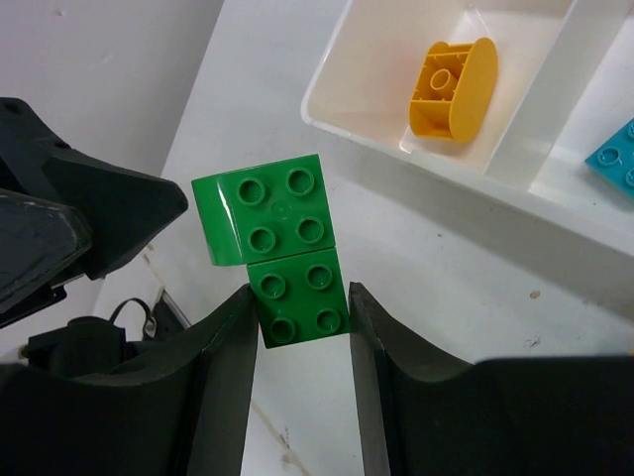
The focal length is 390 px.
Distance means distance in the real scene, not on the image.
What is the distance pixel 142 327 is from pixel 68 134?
0.302 m

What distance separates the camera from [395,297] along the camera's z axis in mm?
282

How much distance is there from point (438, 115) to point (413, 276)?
10.8 cm

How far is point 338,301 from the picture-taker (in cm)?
13.4

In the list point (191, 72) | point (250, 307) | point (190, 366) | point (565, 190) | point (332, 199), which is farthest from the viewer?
point (191, 72)

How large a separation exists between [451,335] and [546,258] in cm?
7.4

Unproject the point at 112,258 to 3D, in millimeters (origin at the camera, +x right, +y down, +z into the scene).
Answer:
(-92, 8, 174)

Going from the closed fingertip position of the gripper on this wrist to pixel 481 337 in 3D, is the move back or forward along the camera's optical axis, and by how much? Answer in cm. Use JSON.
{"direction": "forward", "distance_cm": 8.8}

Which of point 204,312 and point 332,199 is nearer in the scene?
point 332,199

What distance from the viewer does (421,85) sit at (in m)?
0.246

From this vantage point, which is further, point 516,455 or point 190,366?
point 190,366

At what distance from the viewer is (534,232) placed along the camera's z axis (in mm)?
227

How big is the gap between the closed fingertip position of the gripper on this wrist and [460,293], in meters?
0.141

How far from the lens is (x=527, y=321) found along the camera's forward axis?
0.726 ft

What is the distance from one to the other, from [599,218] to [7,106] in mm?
307

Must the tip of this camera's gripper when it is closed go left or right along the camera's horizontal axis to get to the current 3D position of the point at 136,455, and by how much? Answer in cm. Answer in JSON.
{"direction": "left", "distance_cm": 2.0}

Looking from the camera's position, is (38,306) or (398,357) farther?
(38,306)

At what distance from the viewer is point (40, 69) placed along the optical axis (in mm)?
514

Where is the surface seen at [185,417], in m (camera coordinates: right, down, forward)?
(-0.022, 0.029, 0.064)

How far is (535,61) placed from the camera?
24.1cm

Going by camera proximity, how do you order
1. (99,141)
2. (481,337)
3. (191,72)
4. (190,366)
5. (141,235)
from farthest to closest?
(191,72), (99,141), (481,337), (141,235), (190,366)

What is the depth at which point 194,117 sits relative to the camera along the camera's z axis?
55.1 centimetres

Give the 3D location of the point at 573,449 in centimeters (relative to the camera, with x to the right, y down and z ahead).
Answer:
(1.9, 1.6, 2.9)

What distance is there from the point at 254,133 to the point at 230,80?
110mm

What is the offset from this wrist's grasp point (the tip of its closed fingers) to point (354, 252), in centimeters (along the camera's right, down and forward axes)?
(3.3, -1.0, 16.6)

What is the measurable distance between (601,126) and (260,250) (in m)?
0.200

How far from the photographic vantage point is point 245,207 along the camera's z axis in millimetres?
130
